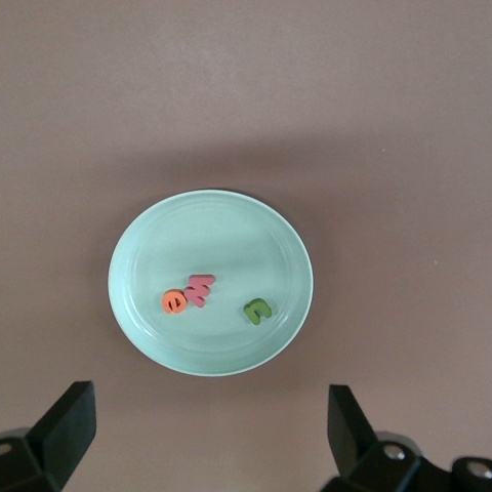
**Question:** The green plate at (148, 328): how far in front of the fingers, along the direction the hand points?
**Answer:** 24.6 centimetres

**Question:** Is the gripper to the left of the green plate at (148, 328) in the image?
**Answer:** No

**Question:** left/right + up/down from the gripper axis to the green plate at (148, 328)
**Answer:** Left by 8.4 centimetres, down by 5.3 centimetres

